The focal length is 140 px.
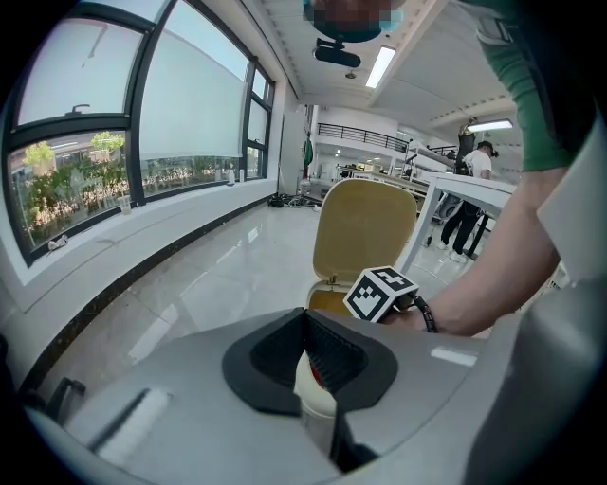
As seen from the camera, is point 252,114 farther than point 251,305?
Yes

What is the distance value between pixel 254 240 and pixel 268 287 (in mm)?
614

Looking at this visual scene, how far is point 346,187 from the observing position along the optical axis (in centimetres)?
20.8

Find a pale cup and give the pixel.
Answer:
(314, 385)

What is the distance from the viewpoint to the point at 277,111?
2359mm

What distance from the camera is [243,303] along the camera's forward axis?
68.7 centimetres

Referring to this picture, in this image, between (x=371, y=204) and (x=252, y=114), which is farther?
(x=252, y=114)

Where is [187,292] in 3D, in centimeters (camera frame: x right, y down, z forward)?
(-66.2, 31.1, 67.3)

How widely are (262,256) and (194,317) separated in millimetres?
629

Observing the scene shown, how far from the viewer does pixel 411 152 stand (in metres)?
3.278

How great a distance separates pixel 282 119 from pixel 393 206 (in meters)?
3.314

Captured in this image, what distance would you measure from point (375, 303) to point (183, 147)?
1.837 m

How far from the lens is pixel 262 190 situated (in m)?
2.434

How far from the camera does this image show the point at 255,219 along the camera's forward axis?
5.818 ft

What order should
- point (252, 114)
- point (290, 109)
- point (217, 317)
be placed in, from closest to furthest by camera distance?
point (217, 317)
point (252, 114)
point (290, 109)

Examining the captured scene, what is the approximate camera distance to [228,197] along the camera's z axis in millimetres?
1533

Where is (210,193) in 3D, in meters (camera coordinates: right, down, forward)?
(-0.898, -0.447, 1.234)

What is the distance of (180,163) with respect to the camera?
107.9 cm
